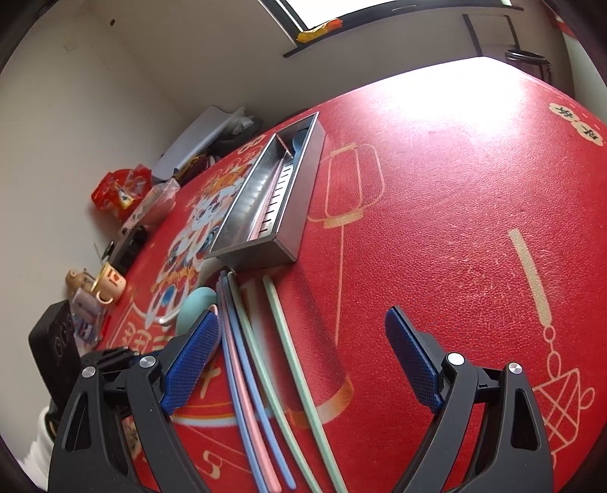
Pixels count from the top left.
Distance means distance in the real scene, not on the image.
From the spot at (407, 403) to the spot at (207, 377) it is 0.168 m.
The direct distance between the spot at (487, 174) and the spot at (299, 213) works out to 0.185 m.
The camera sees the spot at (179, 433) at a depth of 0.151 m.
Between the spot at (207, 377) and the spot at (487, 174), the one that lies farther from the camera is the spot at (207, 377).
